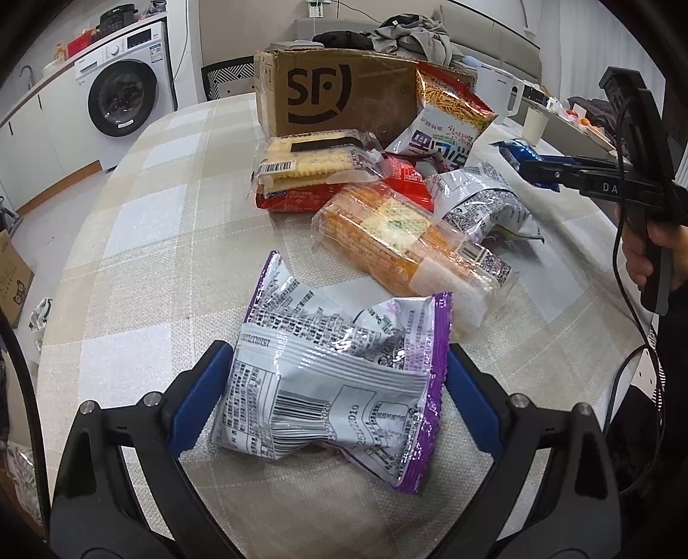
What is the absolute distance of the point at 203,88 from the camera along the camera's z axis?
5.132 ft

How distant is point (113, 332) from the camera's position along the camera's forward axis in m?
0.12

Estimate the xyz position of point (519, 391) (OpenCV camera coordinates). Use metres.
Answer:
(0.108, 0.072, 0.117)

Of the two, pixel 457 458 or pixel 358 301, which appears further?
pixel 358 301

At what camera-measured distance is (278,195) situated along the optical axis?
7.15 inches

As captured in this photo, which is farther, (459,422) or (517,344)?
(517,344)

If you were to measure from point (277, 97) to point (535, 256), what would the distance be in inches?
10.49

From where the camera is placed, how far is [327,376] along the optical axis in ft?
0.31

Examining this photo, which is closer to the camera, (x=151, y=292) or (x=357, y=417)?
(x=357, y=417)

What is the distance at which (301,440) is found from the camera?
8.7cm

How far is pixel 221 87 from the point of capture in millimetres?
1763

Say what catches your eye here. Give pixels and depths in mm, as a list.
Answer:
- pale cracker pack [310,159]: 175 mm
- red pack [404,176]: 196 mm
- orange cracker pack [409,241]: 142 mm
- crumpled silver-and-purple snack bag [336,379]: 96 mm

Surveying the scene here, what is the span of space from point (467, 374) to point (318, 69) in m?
0.23

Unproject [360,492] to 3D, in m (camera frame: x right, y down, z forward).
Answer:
(0.010, 0.099, 0.087)

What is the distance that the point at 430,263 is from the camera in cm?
13.4

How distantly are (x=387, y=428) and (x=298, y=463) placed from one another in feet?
0.14

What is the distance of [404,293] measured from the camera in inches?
5.76

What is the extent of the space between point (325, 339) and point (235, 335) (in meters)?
0.06
